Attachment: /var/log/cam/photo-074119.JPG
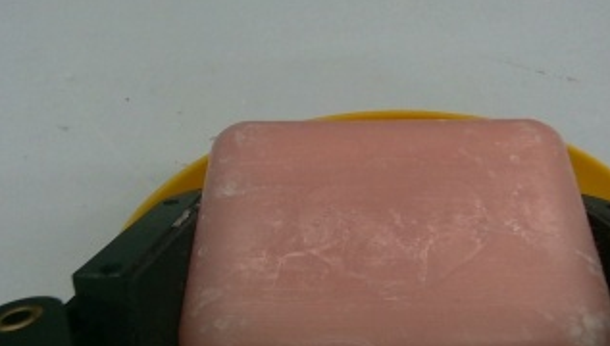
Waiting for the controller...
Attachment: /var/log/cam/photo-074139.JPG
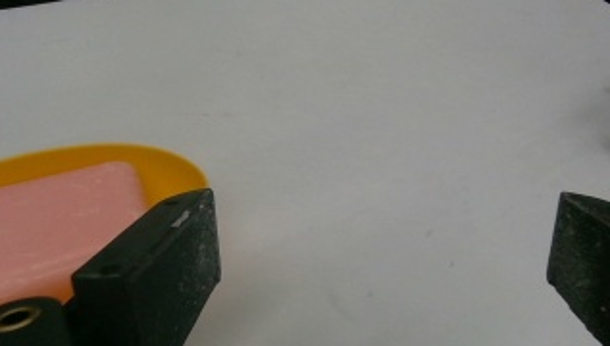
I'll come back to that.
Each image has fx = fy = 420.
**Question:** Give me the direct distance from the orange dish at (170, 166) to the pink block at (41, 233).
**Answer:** 5.4cm

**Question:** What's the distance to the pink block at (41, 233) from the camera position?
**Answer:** 16.2cm

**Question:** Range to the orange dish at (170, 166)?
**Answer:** 18.9cm

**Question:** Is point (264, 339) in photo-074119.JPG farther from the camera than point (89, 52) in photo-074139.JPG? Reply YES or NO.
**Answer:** NO

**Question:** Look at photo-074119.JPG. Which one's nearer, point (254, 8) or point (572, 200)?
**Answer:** Point (572, 200)

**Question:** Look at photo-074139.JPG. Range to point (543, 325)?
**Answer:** 20.1cm

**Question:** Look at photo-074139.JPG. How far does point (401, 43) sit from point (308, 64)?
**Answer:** 9.1cm

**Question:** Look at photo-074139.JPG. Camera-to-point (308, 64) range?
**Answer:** 32.8cm

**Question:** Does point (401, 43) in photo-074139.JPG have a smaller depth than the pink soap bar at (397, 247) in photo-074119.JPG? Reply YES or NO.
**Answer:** NO

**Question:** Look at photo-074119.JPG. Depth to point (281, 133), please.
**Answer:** 8.5cm

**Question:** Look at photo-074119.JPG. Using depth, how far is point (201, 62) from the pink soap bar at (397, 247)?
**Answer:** 14.9cm

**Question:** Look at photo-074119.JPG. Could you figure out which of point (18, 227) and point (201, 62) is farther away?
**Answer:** Point (201, 62)

